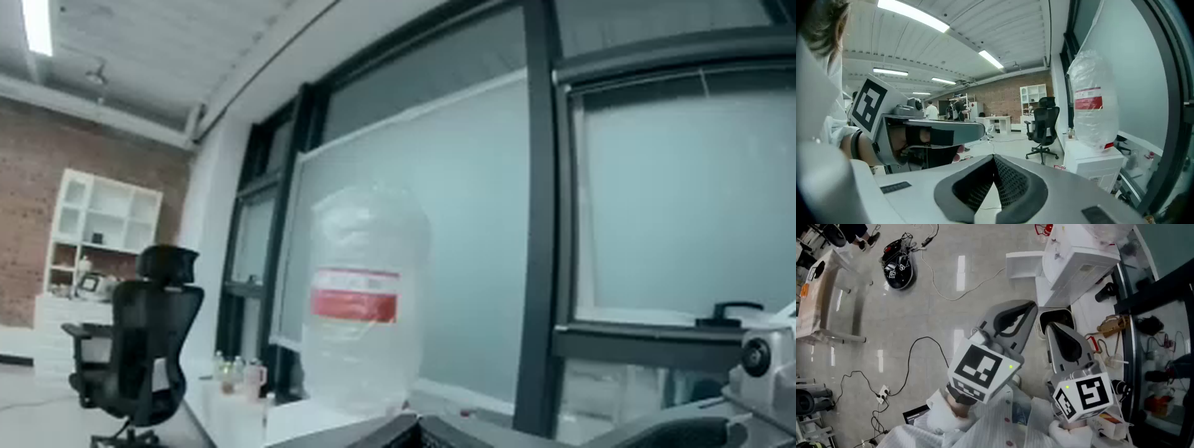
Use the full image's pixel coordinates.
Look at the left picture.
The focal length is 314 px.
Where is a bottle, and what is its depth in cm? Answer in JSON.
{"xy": [354, 326], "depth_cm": 59.1}
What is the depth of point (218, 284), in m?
2.47
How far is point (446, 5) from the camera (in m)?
1.34
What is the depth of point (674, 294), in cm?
68.3
